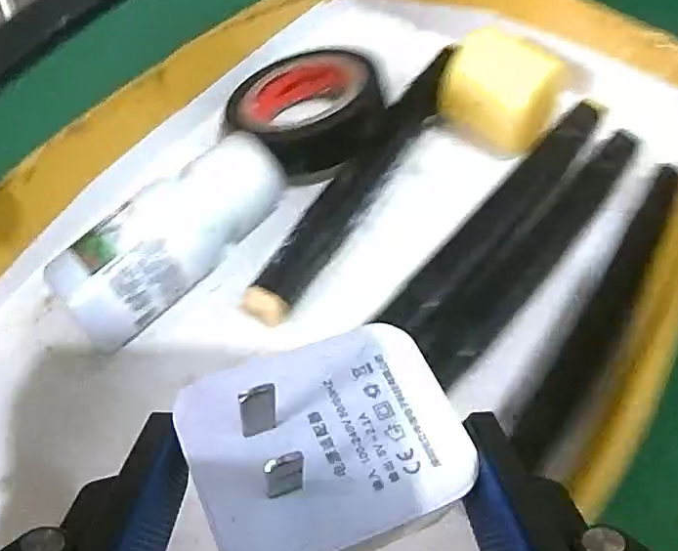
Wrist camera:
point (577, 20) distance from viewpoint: 20.8 cm.
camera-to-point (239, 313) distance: 18.7 cm.
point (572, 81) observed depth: 21.9 cm.
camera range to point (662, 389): 17.0 cm.
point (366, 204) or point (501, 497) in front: Point (501, 497).
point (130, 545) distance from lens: 7.9 cm.
